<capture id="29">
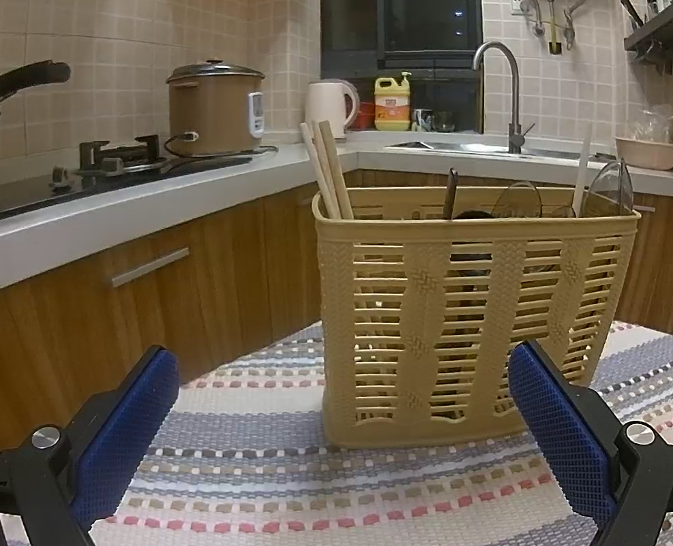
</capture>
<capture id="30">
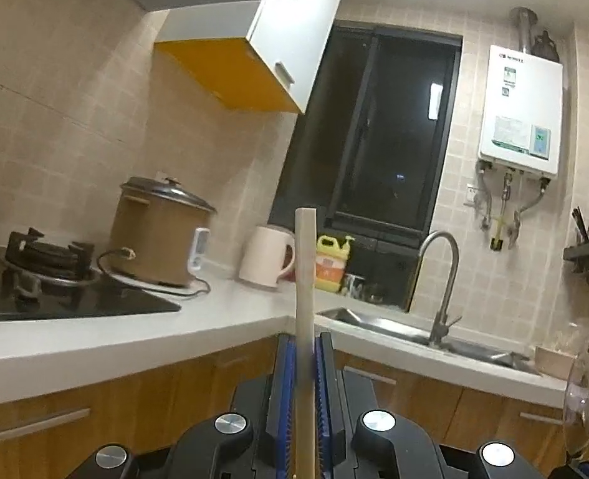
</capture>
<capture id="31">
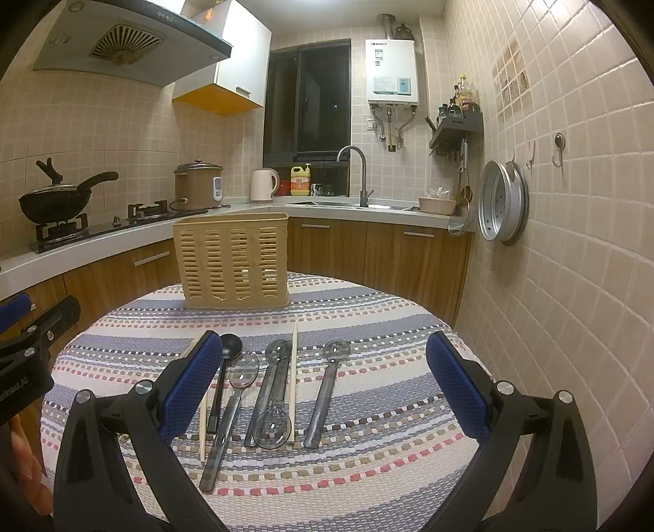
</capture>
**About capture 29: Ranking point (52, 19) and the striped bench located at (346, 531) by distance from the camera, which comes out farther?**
point (52, 19)

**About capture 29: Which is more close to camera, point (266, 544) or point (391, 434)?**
point (266, 544)

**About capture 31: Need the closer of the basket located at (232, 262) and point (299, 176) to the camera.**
the basket located at (232, 262)

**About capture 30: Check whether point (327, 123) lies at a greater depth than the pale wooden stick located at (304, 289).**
yes

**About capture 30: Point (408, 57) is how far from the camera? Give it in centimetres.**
approximately 165.0 centimetres

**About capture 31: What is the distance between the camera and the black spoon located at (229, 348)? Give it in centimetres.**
approximately 27.9 centimetres

